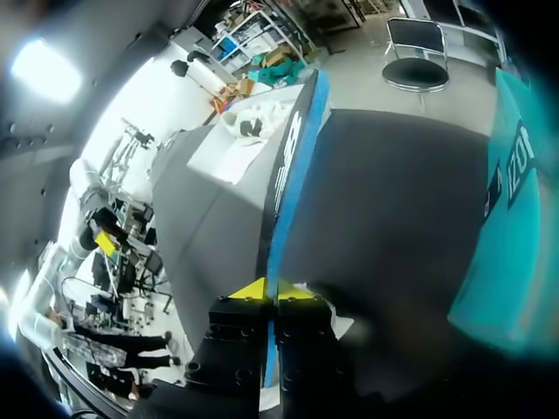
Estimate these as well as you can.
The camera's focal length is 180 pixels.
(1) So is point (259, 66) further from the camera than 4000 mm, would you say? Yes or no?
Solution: No.
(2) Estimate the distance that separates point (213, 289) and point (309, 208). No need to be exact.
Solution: 278 mm.
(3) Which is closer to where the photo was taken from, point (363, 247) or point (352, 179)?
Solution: Point (363, 247).
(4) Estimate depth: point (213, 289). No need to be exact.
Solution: 379 mm.
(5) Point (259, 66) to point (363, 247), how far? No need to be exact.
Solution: 3494 mm.
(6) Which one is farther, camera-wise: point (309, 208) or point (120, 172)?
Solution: Point (120, 172).
